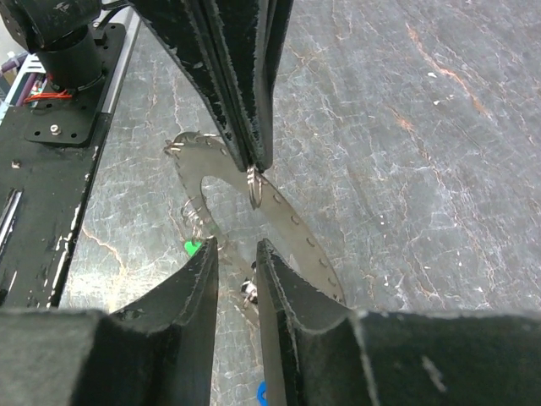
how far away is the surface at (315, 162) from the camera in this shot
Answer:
about 39.3 centimeters
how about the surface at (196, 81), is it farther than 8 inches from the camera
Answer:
no
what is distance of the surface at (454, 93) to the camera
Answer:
about 46.0 centimeters
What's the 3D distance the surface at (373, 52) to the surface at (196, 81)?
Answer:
about 44.1 centimeters
